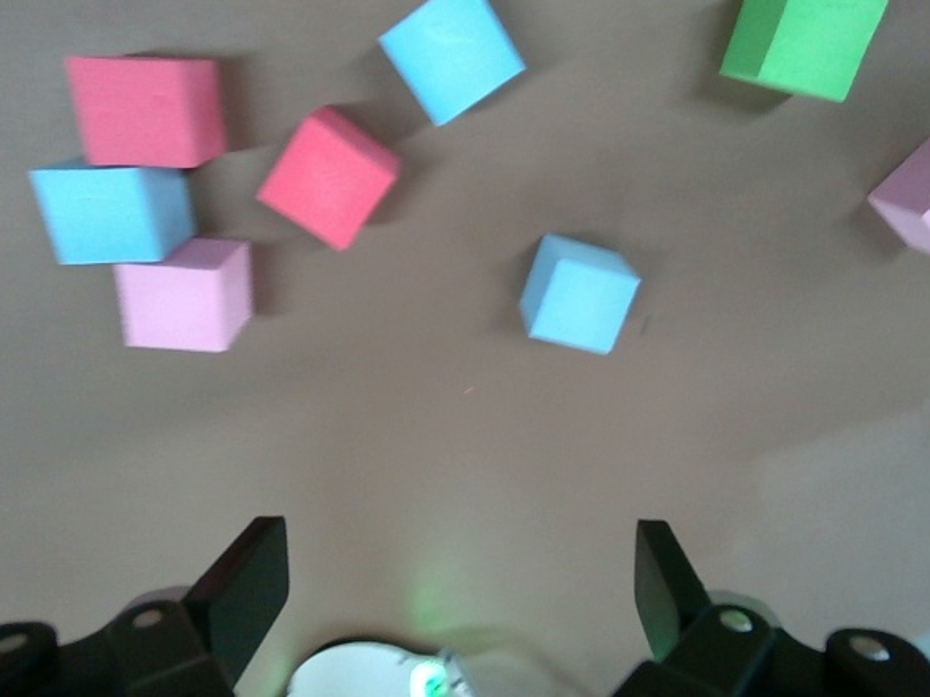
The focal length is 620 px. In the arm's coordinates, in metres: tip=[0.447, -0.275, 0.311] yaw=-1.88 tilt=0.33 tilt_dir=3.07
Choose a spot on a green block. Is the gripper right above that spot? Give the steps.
Green block: at (805, 27)
Where the gripper would land: (449, 236)
Error right in the picture ≈ 0.216 m
Error up in the picture ≈ 0.137 m
Picture right, in the arm's axes = (cos(yaw), sin(yaw)) = (cos(-1.88), sin(-1.88)) = (-0.304, -0.953)
Picture up, in the arm's axes = (-sin(yaw), cos(yaw)) = (0.953, -0.304)
Move = error right × picture right + error up × picture up = 0.216 × (-0.304, -0.953) + 0.137 × (0.953, -0.304) = (0.065, -0.247) m
Target = tip + move = (0.447, -0.275) + (0.065, -0.247) = (0.512, -0.522) m
Distance to move = √(0.065² + (-0.247)²) = 0.255 m
Lined up (within 0.02 m)? 0.255 ≥ 0.02, so no
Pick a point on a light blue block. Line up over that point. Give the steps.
Light blue block: at (450, 48)
Where the gripper would land: (449, 236)
Error right in the picture ≈ 0.006 m
Error up in the picture ≈ 0.129 m
Picture right, in the arm's axes = (cos(yaw), sin(yaw)) = (cos(-1.88), sin(-1.88)) = (-0.304, -0.953)
Picture up, in the arm's axes = (-sin(yaw), cos(yaw)) = (0.953, -0.304)
Move = error right × picture right + error up × picture up = 0.006 × (-0.304, -0.953) + 0.129 × (0.953, -0.304) = (0.121, -0.045) m
Target = tip + move = (0.447, -0.275) + (0.121, -0.045) = (0.568, -0.320) m
Distance to move = √(0.121² + (-0.045)²) = 0.129 m
Already lined up (within 0.02 m)? 0.129 ≥ 0.02, so no
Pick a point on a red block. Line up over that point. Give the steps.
Red block: at (330, 178)
Where the gripper would land: (449, 236)
Error right in the picture ≈ -0.071 m
Error up in the picture ≈ 0.057 m
Picture right, in the arm's axes = (cos(yaw), sin(yaw)) = (cos(-1.88), sin(-1.88)) = (-0.304, -0.953)
Picture up, in the arm's axes = (-sin(yaw), cos(yaw)) = (0.953, -0.304)
Move = error right × picture right + error up × picture up = -0.071 × (-0.304, -0.953) + 0.057 × (0.953, -0.304) = (0.076, 0.050) m
Target = tip + move = (0.447, -0.275) + (0.076, 0.050) = (0.523, -0.225) m
Distance to move = √(0.076² + 0.050²) = 0.091 m
Already lined up (within 0.02 m)? 0.091 ≥ 0.02, so no
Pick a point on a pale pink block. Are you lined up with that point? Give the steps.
Pale pink block: at (186, 301)
Where the gripper would land: (449, 236)
Error right in the picture ≈ -0.175 m
Error up in the picture ≈ -0.020 m
Picture right, in the arm's axes = (cos(yaw), sin(yaw)) = (cos(-1.88), sin(-1.88)) = (-0.304, -0.953)
Picture up, in the arm's axes = (-sin(yaw), cos(yaw)) = (0.953, -0.304)
Move = error right × picture right + error up × picture up = -0.175 × (-0.304, -0.953) + (-0.020) × (0.953, -0.304) = (0.034, 0.173) m
Target = tip + move = (0.447, -0.275) + (0.034, 0.173) = (0.481, -0.102) m
Distance to move = √(0.034² + 0.173²) = 0.176 m
Lined up (within 0.02 m)? 0.176 ≥ 0.02, so no
